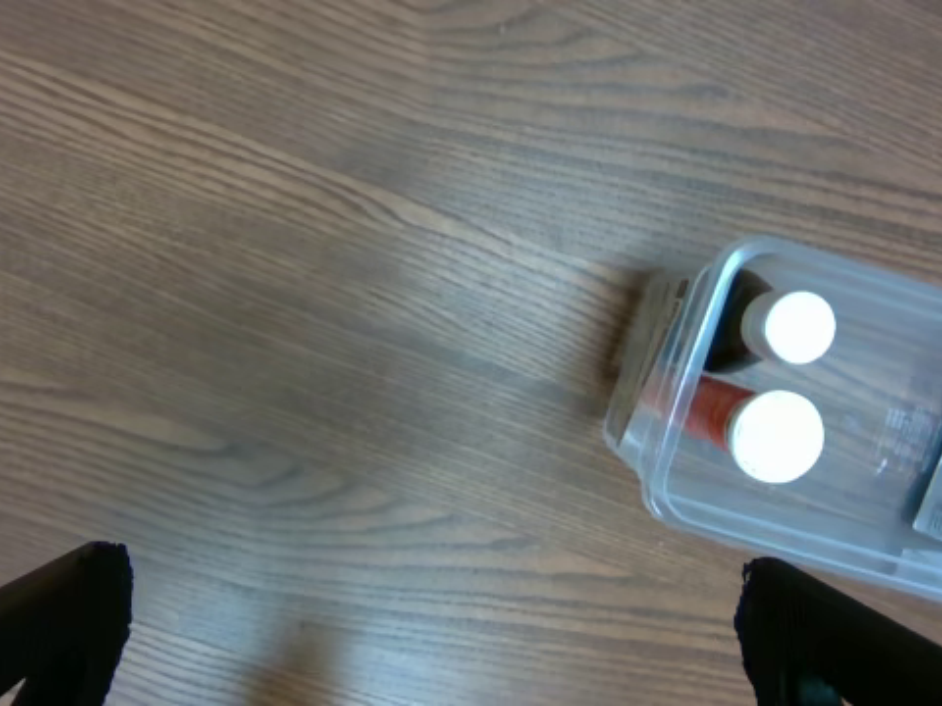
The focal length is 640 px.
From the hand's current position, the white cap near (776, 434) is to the right.
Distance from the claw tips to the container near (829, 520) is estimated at three hundred ninety millimetres.
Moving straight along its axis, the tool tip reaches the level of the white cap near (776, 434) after one hundred twenty-two millimetres.
